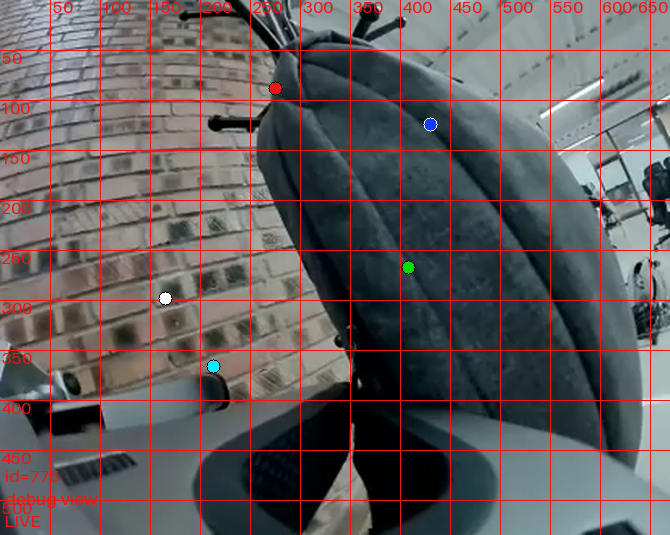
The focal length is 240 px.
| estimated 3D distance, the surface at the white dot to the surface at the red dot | 45 cm. |
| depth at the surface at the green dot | 8 cm. |
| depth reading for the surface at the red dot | 12 cm. |
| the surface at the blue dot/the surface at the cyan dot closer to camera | The surface at the blue dot. |
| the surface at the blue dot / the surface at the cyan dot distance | 51 cm. |
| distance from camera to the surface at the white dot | 43 cm. |
